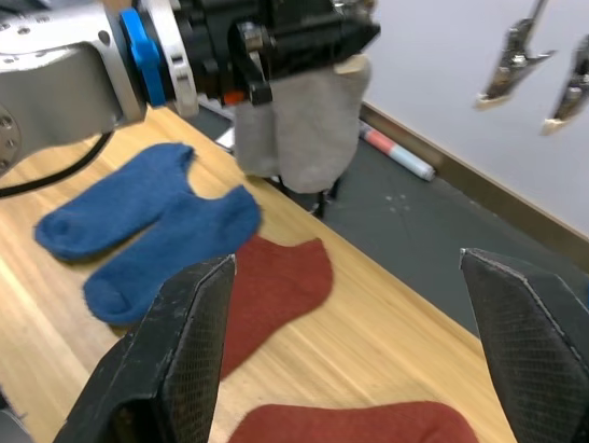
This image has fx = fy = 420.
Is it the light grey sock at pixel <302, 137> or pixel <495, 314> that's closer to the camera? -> pixel <495, 314>
